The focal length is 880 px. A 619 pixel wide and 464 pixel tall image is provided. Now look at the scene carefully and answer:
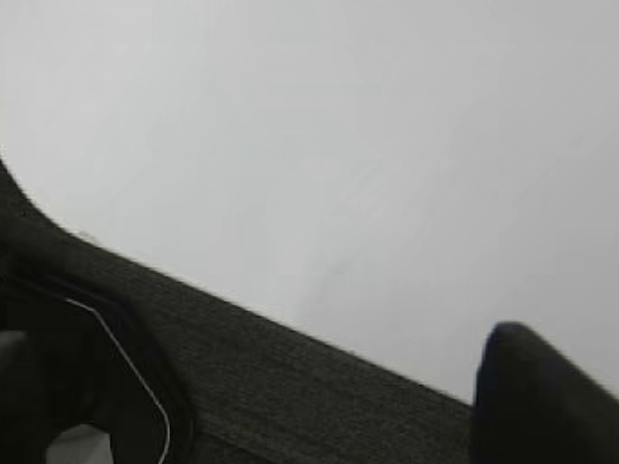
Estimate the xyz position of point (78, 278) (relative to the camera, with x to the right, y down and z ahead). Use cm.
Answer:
(-25.0, 5.1, 94.9)

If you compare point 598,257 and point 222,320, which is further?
point 222,320

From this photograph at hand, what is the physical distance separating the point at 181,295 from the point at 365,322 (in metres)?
0.704

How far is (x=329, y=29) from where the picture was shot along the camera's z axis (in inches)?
10.76

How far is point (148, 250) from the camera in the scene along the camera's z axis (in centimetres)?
26.8

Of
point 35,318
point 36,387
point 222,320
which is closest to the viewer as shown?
point 36,387

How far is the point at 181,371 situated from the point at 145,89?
71.9 centimetres

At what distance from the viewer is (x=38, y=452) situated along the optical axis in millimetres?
117

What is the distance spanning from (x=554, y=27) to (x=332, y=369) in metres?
0.723

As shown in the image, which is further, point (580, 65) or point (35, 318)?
point (35, 318)

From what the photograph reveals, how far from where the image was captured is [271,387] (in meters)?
0.962

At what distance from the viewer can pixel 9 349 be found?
0.360 ft

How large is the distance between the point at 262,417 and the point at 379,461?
0.443 feet

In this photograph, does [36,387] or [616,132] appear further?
[616,132]

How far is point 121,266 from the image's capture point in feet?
3.124

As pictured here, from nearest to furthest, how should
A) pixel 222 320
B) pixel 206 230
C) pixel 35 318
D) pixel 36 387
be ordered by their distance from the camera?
pixel 36 387, pixel 206 230, pixel 35 318, pixel 222 320

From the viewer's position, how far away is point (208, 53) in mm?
271

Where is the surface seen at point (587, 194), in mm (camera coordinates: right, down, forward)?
(85, -12, 277)

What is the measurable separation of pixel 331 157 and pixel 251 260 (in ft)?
0.131

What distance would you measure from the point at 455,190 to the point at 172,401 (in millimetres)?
677

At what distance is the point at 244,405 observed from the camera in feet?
3.148

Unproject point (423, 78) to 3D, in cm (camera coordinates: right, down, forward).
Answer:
(3.5, -4.8, 27.5)

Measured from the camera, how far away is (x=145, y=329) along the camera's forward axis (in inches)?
37.35
